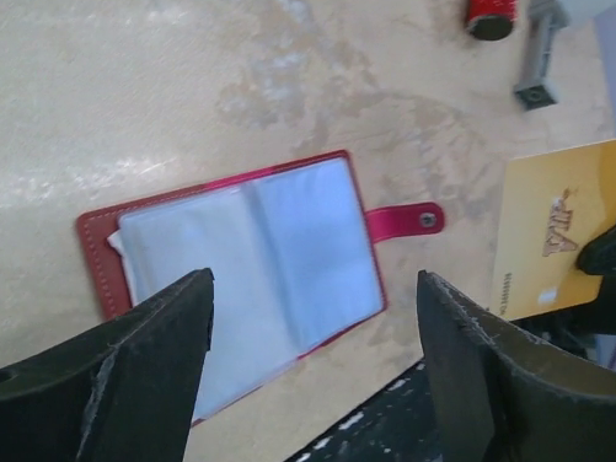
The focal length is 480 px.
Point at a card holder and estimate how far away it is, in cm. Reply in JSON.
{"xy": [284, 234], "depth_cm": 25.0}
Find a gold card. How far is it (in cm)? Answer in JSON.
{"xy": [562, 197], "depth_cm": 18.3}
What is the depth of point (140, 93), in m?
0.22
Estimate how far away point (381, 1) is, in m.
0.34
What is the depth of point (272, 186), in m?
0.25
